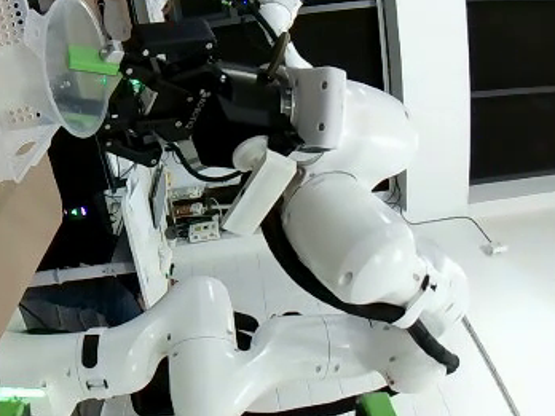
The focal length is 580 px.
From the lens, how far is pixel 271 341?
0.80m

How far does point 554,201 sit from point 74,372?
4.79 metres

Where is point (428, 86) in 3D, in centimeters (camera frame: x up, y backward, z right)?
(93.9, -433.4, 117.9)

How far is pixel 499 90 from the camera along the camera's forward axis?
445.4 cm

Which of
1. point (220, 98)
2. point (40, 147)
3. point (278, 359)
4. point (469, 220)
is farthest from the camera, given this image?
point (469, 220)

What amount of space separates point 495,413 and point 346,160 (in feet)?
9.37

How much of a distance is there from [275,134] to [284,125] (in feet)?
0.04

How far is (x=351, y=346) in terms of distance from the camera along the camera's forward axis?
2.542ft

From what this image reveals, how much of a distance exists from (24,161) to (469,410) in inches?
114.98

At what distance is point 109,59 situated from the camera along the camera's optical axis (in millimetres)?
403

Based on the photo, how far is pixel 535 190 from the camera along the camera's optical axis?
4.88 metres

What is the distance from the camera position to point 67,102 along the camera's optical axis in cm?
39.9

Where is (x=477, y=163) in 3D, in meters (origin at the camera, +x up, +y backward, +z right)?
(0.394, -4.753, 1.717)

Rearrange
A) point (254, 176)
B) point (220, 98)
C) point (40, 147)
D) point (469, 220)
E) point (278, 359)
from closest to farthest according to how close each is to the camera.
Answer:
point (254, 176)
point (220, 98)
point (40, 147)
point (278, 359)
point (469, 220)

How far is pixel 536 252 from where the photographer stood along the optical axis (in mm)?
4102

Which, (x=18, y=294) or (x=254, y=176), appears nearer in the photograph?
(x=254, y=176)

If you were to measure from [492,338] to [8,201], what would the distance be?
10.720 feet

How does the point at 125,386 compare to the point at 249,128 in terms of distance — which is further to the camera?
the point at 125,386

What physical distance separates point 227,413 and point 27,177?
1.471ft

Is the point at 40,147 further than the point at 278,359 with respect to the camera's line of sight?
No

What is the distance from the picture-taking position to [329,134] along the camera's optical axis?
0.44 meters

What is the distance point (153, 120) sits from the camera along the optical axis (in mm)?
449

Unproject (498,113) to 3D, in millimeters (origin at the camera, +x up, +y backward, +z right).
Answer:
(792, -4553, 1847)
